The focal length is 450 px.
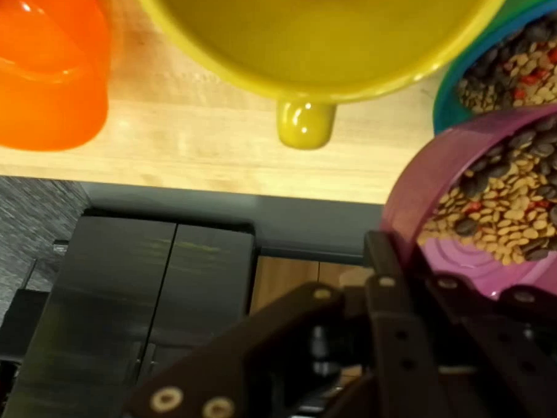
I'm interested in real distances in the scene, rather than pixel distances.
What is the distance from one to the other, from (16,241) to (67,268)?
2.742ft

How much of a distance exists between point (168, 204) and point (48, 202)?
639 mm

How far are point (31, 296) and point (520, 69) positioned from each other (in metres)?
3.148

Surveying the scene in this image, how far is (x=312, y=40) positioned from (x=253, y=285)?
2.540m

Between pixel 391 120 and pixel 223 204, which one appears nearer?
pixel 391 120

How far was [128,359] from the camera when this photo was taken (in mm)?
2057

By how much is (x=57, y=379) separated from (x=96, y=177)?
6.428 ft

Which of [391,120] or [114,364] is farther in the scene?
[114,364]

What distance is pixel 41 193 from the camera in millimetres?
2402

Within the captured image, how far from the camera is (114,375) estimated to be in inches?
79.35

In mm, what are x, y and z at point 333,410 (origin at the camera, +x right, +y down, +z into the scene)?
(10, 37, 83)

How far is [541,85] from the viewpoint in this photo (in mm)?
213

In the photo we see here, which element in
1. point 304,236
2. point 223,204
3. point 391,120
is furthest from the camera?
point 304,236

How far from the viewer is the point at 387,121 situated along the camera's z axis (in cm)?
27.5

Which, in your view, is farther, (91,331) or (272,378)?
(91,331)

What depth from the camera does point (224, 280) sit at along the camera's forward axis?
2326mm

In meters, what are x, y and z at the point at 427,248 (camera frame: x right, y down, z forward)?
(0.066, 0.018, 0.197)

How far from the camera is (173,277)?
2.315m

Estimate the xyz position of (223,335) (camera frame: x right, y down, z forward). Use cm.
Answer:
(-1.2, 2.9, 10.3)

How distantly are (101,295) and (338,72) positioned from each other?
2310 millimetres

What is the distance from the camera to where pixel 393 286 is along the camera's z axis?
122 mm

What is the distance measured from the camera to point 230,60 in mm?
127

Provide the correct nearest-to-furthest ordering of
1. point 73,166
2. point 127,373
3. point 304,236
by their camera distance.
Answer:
point 73,166, point 127,373, point 304,236
